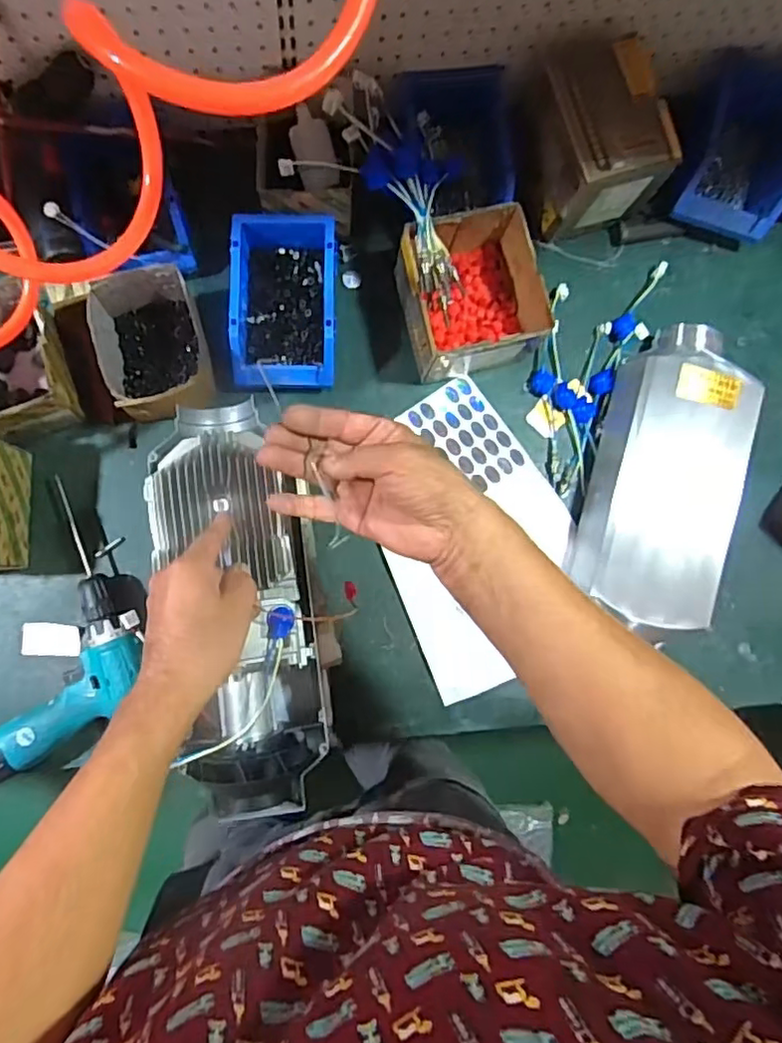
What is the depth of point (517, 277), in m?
0.65
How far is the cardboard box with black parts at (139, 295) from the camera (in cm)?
69.1
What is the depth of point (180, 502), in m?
0.52
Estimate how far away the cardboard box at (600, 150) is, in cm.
69.1
